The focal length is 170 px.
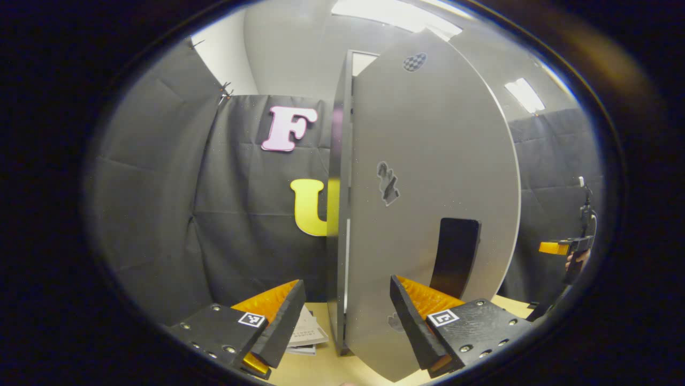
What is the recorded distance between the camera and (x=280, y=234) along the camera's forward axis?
89.5cm

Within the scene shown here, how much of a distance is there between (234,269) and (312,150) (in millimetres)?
961

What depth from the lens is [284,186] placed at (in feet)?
3.15

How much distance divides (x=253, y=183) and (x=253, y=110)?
0.63 meters

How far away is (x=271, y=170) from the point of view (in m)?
0.94

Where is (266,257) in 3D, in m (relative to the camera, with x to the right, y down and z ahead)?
(-0.430, 0.394, 0.832)

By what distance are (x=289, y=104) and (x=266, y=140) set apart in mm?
419

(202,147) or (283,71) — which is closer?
(202,147)

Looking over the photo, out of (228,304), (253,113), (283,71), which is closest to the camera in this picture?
(228,304)

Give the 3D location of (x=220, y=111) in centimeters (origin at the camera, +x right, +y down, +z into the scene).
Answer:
(-85.7, -67.1, 82.3)

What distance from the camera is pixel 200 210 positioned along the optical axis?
26.98 inches

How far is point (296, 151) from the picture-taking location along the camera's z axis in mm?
1028

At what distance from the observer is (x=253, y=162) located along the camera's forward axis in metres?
0.91

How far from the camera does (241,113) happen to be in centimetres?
90.8

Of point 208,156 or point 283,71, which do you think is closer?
point 208,156

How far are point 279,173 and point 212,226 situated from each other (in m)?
0.53

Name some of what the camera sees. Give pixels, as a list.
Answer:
- table (321, 367)

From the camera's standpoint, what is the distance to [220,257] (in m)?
0.70
